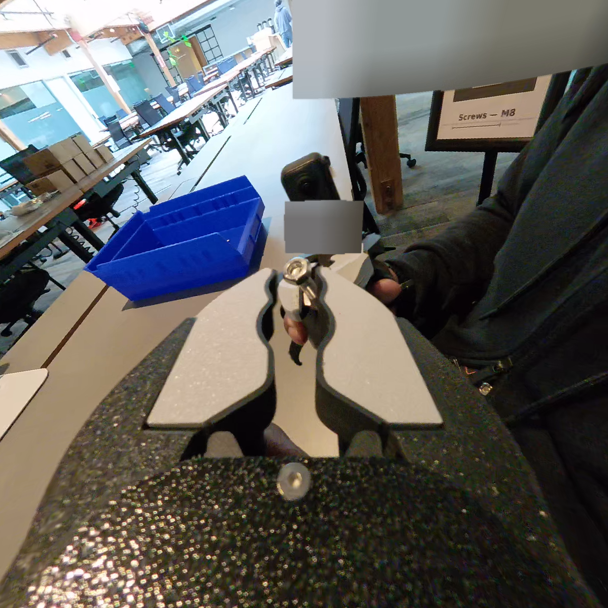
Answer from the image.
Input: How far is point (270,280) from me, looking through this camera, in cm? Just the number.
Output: 12
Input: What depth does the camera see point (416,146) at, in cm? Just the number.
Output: 238
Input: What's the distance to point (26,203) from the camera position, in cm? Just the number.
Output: 187
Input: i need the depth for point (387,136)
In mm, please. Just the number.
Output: 1526
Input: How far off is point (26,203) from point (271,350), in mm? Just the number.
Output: 2756
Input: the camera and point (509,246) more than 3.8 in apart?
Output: yes
